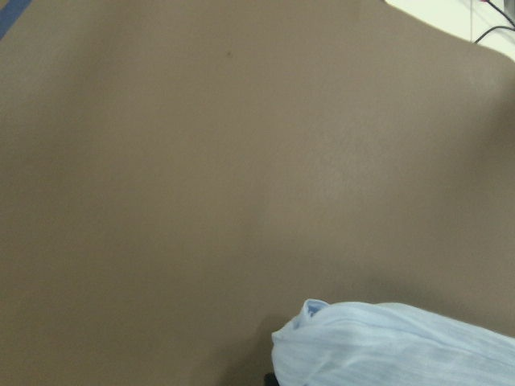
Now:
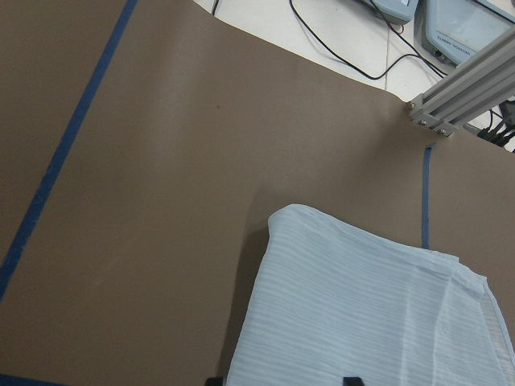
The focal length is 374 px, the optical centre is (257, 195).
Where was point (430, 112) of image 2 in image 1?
out of view
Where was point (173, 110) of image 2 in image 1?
[151, 53]
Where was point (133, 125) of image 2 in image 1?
[76, 72]
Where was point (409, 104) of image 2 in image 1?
out of view
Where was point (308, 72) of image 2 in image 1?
[375, 16]
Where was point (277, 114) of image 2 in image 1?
[326, 72]
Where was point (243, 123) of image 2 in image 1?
[270, 82]
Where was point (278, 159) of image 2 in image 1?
[328, 143]
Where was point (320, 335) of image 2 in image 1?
out of view
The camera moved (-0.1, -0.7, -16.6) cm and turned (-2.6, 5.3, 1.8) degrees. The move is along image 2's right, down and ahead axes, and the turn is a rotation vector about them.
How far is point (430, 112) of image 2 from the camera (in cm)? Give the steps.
Same point in image 1: out of view, so can't triangulate
Depth ≈ 48.1 cm
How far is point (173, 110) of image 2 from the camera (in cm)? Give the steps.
Same point in image 1: (151, 53)
Lens distortion: small
With the camera's turn undone = (151, 53) rotated by (2.6, -5.3, -1.8) degrees = (105, 32)
Parallax in y = 32 − 110 = -78 px
Pixels from centre = 32 − 195 = -163 px
Depth = (focal length × move down − pixels from centre × move ahead) / parallax = (374 × (-0.7) − (-163) × (-16.6)) / (-78) = (-261.8 − 2705.8) / (-78) = -2967.6 / (-78) = 38.0 cm
